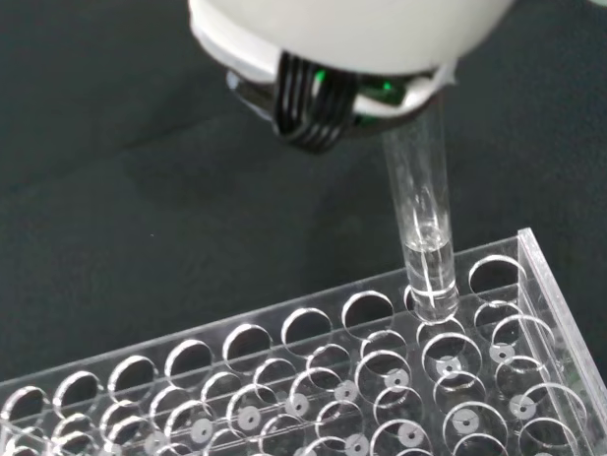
> Which of these two is further from the camera: the point at [93, 295], the point at [179, 439]?
A. the point at [179, 439]
B. the point at [93, 295]
B
> How far back from the lens is the point at [458, 227]?
A. 522 mm
B. 117 mm
C. 317 mm
D. 193 mm
C
> Nearer to camera: the point at [219, 107], or the point at [27, 399]?
A. the point at [27, 399]
B. the point at [219, 107]
A
> distance camera the point at [167, 211]
A. 382 mm
B. 810 mm
A
> Find the depth of the point at [23, 183].
A. 287 mm
B. 436 mm
B
